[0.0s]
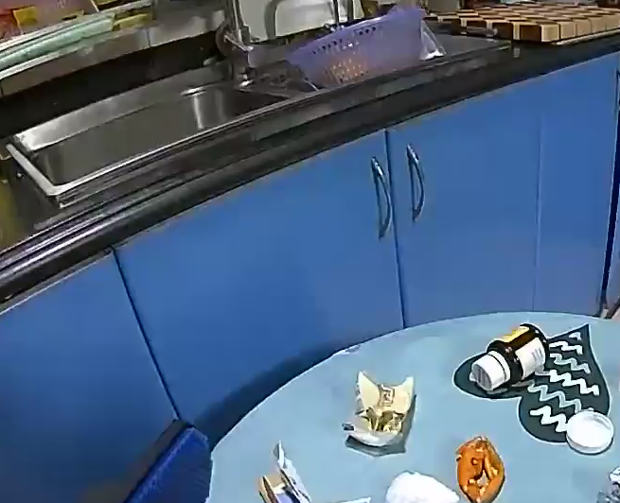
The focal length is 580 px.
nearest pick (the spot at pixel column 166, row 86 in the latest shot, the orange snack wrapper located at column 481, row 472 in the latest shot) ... The orange snack wrapper located at column 481, row 472 in the latest shot.
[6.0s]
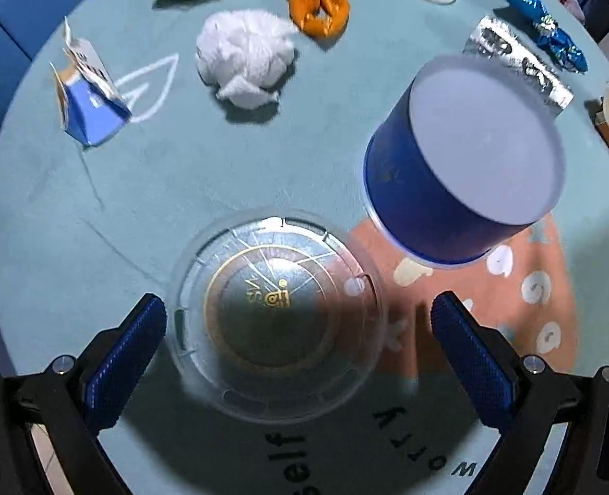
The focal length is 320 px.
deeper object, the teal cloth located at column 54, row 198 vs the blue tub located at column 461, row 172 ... The teal cloth.
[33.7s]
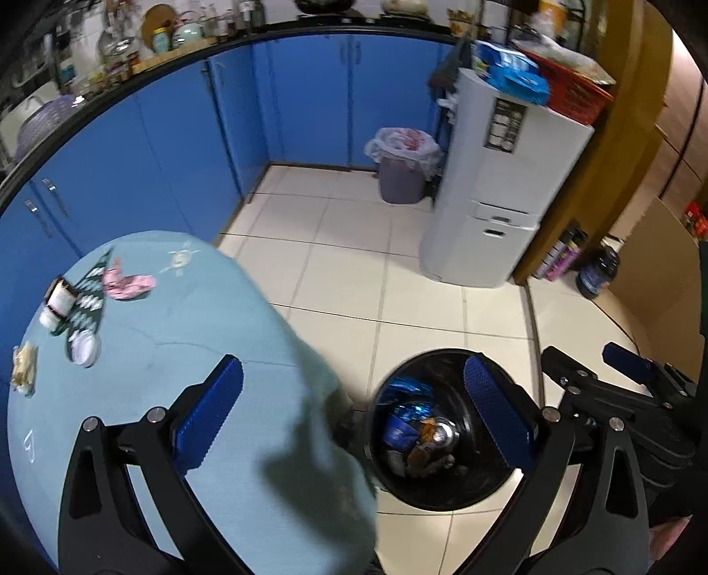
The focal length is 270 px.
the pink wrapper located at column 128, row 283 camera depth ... 8.7 inches.
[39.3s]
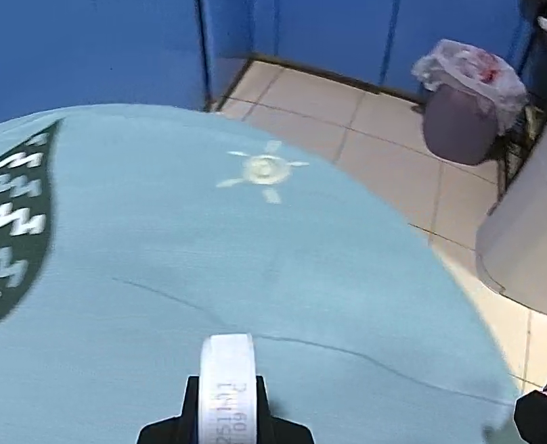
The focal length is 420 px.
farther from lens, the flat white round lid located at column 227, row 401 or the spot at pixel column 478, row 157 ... The spot at pixel column 478, row 157.
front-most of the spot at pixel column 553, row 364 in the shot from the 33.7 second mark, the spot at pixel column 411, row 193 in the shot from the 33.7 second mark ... The spot at pixel column 553, row 364 in the shot from the 33.7 second mark.
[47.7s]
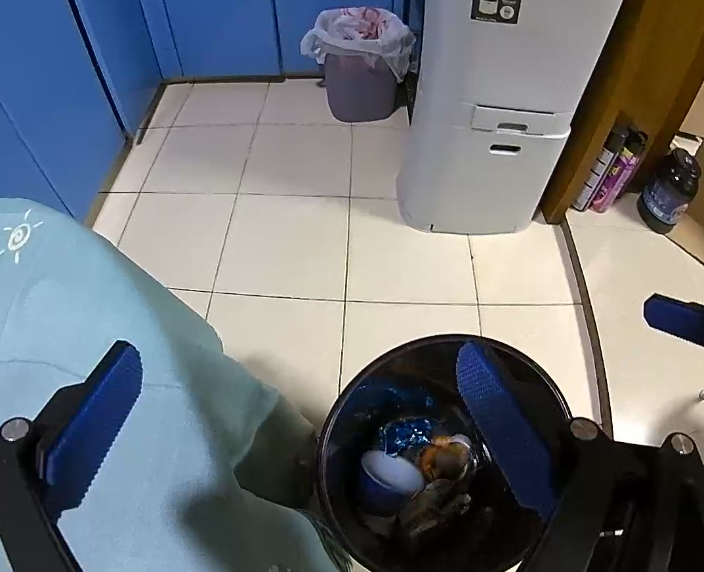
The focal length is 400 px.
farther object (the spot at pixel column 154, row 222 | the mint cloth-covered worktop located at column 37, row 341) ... The spot at pixel column 154, row 222.
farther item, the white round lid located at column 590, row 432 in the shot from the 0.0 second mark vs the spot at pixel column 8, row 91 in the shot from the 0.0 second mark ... The spot at pixel column 8, row 91 in the shot from the 0.0 second mark.
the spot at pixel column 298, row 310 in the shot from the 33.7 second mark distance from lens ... 35.9 inches.
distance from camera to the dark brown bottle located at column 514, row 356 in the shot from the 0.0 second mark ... 19.4 inches.
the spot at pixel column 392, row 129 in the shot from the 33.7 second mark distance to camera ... 43.4 inches.
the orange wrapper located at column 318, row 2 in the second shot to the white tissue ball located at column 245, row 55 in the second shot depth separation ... 1.3 inches.
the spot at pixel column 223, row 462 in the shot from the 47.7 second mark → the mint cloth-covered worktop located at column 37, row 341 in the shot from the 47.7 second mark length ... 5.2 inches.
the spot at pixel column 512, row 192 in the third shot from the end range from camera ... 24.7 inches.
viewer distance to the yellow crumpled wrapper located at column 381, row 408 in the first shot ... 18.9 inches.
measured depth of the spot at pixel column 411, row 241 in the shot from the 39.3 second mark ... 8.0 inches.
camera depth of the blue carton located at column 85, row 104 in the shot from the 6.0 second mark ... 5.8 inches.
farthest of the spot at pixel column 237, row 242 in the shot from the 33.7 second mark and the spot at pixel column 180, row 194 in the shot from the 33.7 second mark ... The spot at pixel column 237, row 242 in the shot from the 33.7 second mark.
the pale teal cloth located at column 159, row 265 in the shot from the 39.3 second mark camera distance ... 7.5 inches.
